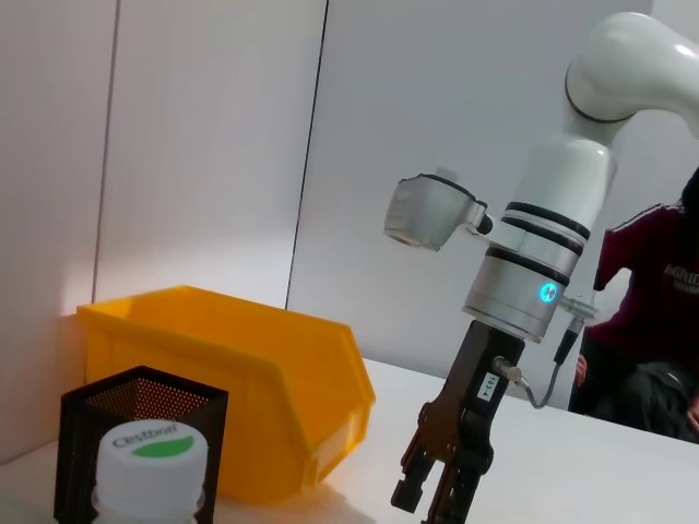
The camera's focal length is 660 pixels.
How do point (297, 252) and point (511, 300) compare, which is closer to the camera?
Point (511, 300)

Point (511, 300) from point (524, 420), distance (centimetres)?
Around 38.4 cm

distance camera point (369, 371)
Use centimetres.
Around 84.2 cm

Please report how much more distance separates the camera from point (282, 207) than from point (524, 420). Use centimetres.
Around 12.9 cm

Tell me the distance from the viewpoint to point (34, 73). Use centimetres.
Around 46.7 cm

